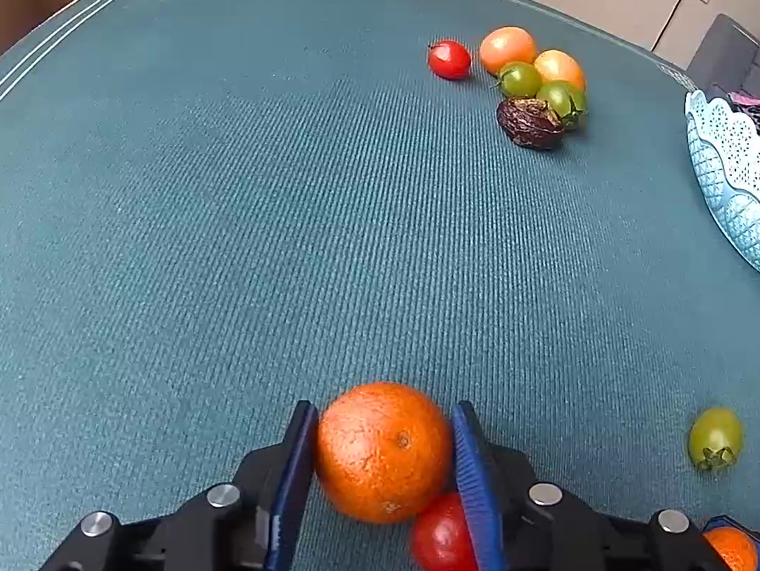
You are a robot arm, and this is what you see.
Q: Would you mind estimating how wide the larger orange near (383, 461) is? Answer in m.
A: 0.035 meters
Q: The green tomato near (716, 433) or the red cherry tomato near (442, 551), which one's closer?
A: the red cherry tomato
